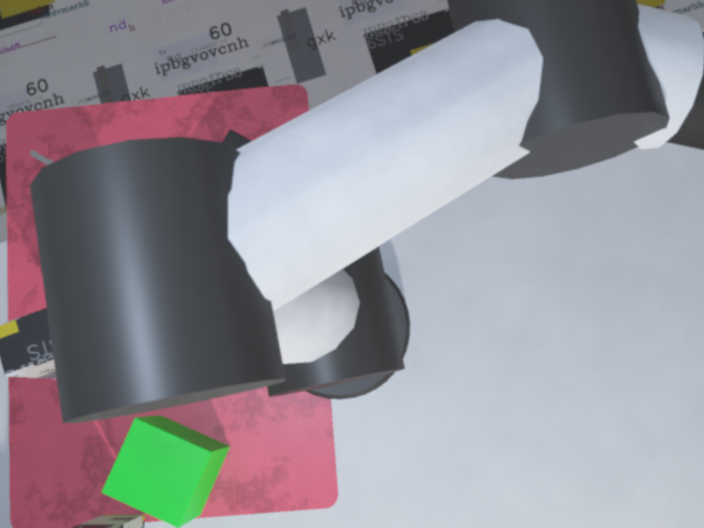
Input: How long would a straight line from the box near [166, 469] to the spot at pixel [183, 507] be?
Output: Around 0.035 meters, point to point.
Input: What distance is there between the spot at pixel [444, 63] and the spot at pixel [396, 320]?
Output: Best guess: 0.360 meters.
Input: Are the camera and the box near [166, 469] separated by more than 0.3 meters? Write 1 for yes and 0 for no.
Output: 1
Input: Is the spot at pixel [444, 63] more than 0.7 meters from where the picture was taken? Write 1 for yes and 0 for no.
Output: 0
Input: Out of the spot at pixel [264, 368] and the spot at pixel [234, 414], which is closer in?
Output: I'd say the spot at pixel [264, 368].
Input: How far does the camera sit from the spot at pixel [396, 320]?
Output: Somewhere near 0.727 meters.
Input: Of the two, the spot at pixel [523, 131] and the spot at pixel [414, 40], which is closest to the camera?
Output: Closer: the spot at pixel [523, 131]
